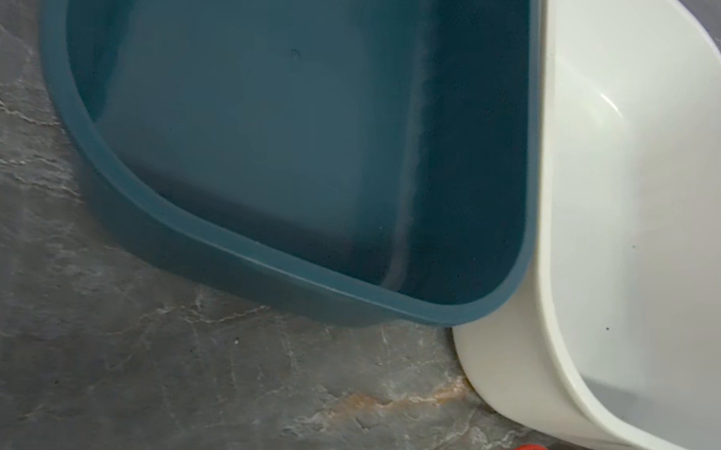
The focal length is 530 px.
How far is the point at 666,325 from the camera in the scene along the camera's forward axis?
0.312m

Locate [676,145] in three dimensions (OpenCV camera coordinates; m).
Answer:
(0.196, -0.044, 0.353)

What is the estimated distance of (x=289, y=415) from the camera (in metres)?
0.194

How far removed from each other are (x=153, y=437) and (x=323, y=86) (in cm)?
15.9

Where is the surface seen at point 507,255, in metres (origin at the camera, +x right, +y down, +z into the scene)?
(0.051, 0.011, 0.191)

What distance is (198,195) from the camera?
20.0 centimetres

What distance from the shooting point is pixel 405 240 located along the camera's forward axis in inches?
9.58

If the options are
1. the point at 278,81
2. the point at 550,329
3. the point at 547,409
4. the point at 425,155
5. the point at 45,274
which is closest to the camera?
the point at 45,274

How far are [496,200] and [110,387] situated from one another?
154 mm

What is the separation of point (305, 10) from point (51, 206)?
0.145 metres

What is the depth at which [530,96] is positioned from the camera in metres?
0.221

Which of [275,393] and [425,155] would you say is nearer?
[275,393]

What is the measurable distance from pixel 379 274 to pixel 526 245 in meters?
0.066

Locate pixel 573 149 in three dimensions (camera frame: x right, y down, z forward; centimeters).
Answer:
(12.9, -4.1, 34.2)

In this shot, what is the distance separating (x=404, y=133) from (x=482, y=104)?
41mm

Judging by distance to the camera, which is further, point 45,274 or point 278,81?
point 278,81

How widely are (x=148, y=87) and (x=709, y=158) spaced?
0.314m

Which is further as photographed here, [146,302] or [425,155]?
[425,155]

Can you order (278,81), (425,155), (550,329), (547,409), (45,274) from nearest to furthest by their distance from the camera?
(45,274) → (550,329) → (547,409) → (278,81) → (425,155)

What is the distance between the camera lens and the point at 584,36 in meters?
0.343

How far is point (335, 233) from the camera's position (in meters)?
0.229

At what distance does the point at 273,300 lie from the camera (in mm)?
184

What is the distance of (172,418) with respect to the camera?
0.563 ft
